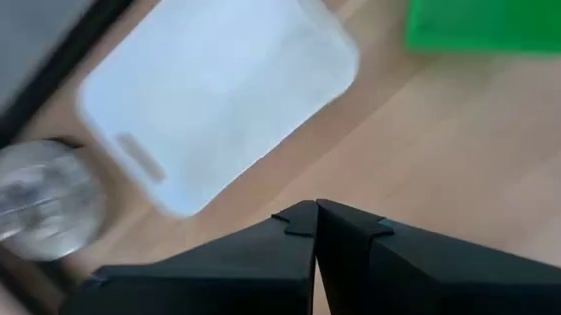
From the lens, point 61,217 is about 0.354 m away.
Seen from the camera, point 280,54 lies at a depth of 0.339 m.
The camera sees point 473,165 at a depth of 0.325 m.
